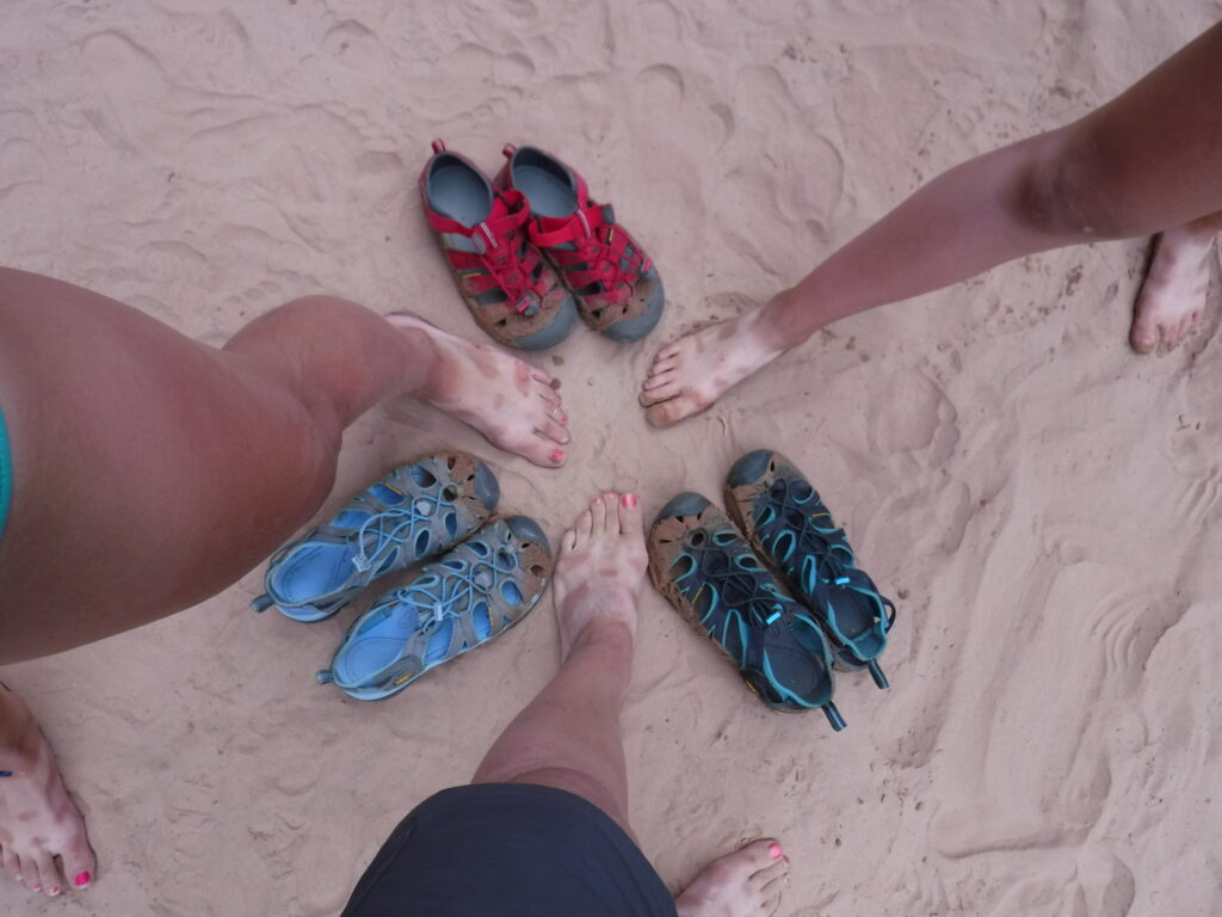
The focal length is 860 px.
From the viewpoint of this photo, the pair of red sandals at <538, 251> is 34in away.
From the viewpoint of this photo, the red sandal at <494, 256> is 32in away.
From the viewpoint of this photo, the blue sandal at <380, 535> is 32in away.
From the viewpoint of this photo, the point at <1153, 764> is 35in away.
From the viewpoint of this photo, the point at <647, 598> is 35in away.
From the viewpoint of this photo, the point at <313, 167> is 34in away.
